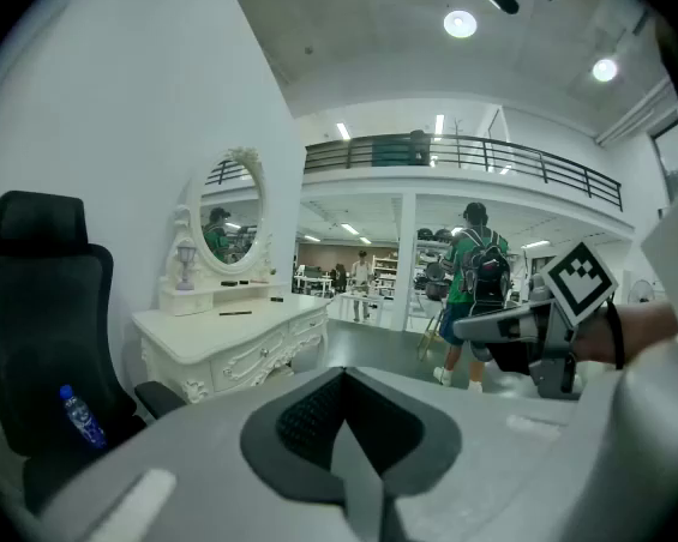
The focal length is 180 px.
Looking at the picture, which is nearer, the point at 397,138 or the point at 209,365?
the point at 209,365

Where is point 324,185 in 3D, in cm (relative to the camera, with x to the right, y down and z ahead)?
(-27.5, -164.7, 330.0)

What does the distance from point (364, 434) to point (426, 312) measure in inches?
85.55

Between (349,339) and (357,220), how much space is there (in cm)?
335.9

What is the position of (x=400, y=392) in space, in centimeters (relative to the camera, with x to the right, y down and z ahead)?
(2.8, 5.6, 7.1)

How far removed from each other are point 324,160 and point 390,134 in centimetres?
138.5

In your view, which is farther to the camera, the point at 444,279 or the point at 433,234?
the point at 433,234

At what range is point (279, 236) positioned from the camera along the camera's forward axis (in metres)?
1.274

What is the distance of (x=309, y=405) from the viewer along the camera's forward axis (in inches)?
2.73

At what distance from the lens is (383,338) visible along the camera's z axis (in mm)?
2531

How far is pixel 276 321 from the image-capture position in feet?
2.138

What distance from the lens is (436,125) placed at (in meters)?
2.650

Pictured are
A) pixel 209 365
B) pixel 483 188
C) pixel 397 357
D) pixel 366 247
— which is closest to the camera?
pixel 209 365

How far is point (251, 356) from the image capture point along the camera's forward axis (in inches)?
20.14

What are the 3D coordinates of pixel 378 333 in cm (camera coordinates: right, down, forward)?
(62.4, 99.3, 272.4)

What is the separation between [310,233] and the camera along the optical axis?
17.936 feet

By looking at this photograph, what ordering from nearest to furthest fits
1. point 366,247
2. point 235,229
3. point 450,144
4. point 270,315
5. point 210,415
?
1. point 210,415
2. point 270,315
3. point 235,229
4. point 450,144
5. point 366,247

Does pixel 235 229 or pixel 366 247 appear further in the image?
pixel 366 247

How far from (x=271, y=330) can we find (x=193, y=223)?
1.832ft

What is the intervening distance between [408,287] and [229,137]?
2.839 meters

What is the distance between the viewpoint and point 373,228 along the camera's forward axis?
4.947m

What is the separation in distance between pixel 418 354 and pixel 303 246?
480.3 centimetres

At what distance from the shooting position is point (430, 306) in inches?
76.50
